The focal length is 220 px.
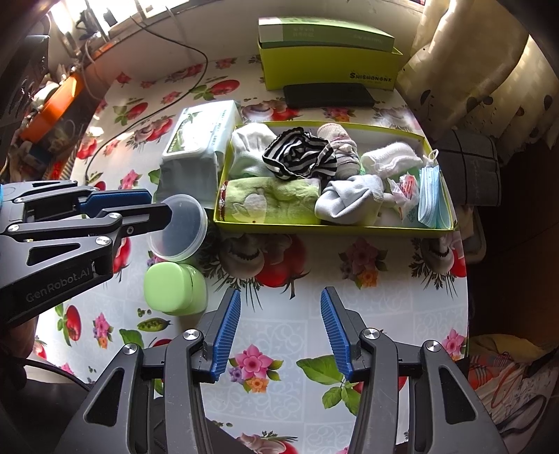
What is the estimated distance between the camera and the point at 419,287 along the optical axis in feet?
0.692

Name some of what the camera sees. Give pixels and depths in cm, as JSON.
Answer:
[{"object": "striped cloth", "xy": [297, 153], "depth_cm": 22.9}, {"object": "blue face mask", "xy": [432, 195], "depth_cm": 19.9}, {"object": "green towel", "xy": [276, 204], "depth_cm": 22.8}, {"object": "yellow-green tray", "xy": [335, 229], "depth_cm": 21.7}, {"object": "worktop", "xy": [307, 279], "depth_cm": 22.8}]

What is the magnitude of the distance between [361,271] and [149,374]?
21.8cm

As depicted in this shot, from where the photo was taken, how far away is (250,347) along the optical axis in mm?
209

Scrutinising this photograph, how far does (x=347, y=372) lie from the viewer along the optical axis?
0.066 meters

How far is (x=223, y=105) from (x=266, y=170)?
0.124m

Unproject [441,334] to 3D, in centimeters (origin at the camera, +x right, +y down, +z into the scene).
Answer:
(19.9, 11.9, 18.7)

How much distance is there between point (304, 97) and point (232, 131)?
0.531ft

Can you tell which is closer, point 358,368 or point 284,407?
point 358,368

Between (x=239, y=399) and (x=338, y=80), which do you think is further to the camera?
(x=338, y=80)

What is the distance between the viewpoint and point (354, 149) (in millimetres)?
239

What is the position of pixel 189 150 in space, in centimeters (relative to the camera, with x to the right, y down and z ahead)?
(-10.4, -10.0, 21.9)

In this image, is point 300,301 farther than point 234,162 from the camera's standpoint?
No

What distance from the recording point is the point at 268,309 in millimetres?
221

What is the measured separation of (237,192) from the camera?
0.748ft

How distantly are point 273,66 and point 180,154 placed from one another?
24.8 centimetres

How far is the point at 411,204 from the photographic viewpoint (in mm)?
202

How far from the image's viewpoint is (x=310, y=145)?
0.230 meters
